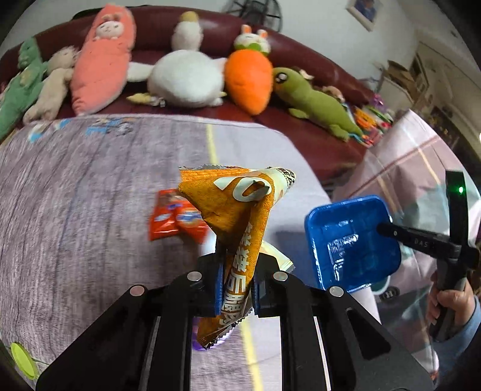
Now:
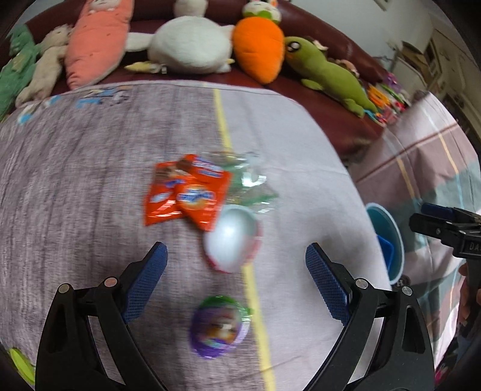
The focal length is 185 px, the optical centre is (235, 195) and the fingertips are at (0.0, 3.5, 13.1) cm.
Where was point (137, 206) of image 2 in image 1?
[143, 224]
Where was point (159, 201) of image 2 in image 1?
[161, 220]
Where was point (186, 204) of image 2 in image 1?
[184, 223]
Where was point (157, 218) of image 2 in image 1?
[160, 234]
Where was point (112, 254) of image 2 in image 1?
[121, 262]
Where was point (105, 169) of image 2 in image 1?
[114, 192]
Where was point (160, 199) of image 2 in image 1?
[162, 219]
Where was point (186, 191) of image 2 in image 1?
[184, 213]
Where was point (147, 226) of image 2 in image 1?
[151, 240]
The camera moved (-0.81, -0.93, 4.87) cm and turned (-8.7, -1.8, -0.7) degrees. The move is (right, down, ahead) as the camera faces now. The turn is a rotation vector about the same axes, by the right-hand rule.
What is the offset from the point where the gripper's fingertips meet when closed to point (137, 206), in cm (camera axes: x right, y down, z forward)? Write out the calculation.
Same point in image 1: (143, 224)
Lens distortion: large, but it mostly cancels out here
With the camera's turn undone = (143, 224) rotated by (8.7, 1.8, 0.7) degrees = (151, 194)
Parallax in x = 151 − 137 = 14 px
Pixels from centre = 151 − 235 = -84 px
Depth = (focal length × move right − pixels from centre × move ahead) / parallax = (185 × (-0.81) − (-84) × 4.87) / 14 = (-149.85 − (-409.08)) / 14 = 259.23 / 14 = 18.5 cm
Right of the camera ≈ -10.9 cm
Down from the camera ≈ 1.2 cm
Offset = (right, down, depth) − fingertips = (-10.9, 1.2, 18.5) − (0.0, 3.5, 13.1) = (-10.9, -2.3, 5.4) cm
If I closed now, would that point be between the fingertips? no
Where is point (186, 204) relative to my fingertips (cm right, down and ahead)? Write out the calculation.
Same point in image 1: (184, 223)
Lens distortion: too large to triangulate
Estimated depth ≈ 17.8 cm
Right of the camera = (x − centre x) × depth / focal length = (186 − 235) × 17.8 / 185 = -4.7 cm
Down from the camera = (y − centre y) × depth / focal length = (204 − 195) × 17.8 / 185 = 0.9 cm
Offset = (right, down, depth) − fingertips = (-4.7, 0.9, 17.8) − (0.0, 3.5, 13.1) = (-4.7, -2.6, 4.7) cm
If I closed now, would that point be between the fingertips? no
